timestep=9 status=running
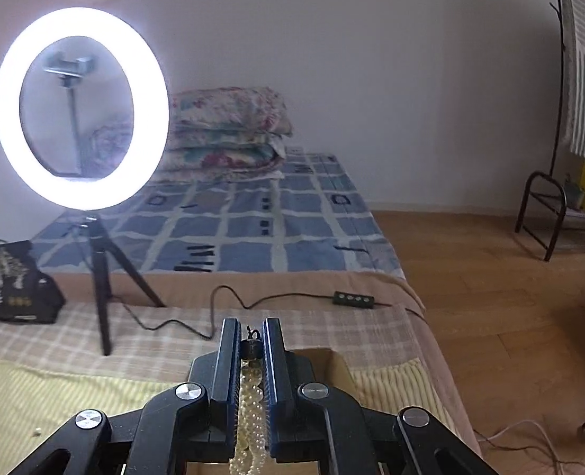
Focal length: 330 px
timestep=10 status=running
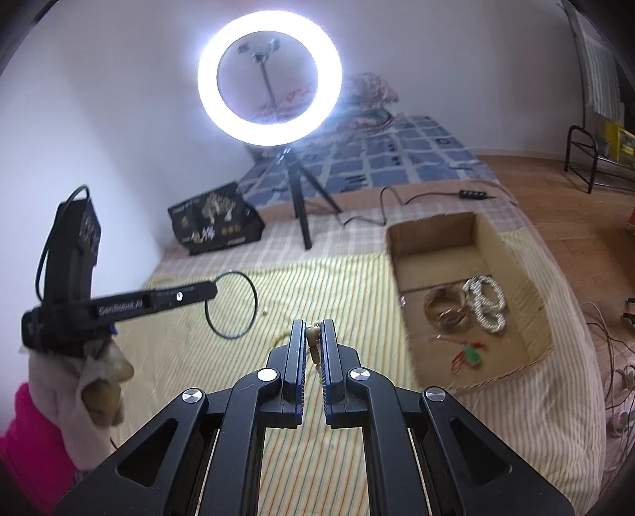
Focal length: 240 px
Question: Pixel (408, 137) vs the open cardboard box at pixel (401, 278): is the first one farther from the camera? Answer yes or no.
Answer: yes

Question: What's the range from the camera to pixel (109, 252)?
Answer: Roughly 48.5 cm.

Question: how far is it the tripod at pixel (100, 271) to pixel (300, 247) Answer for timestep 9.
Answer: They're about 43.6 cm apart.

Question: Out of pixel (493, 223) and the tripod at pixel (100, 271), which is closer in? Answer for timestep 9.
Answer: That's the tripod at pixel (100, 271).

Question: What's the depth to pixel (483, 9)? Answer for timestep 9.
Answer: Roughly 117.4 cm.

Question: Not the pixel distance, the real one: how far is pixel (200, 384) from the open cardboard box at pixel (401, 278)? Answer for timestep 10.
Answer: That's roughly 35.4 cm.

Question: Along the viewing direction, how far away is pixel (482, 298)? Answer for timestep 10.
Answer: Roughly 26.6 cm from the viewpoint.

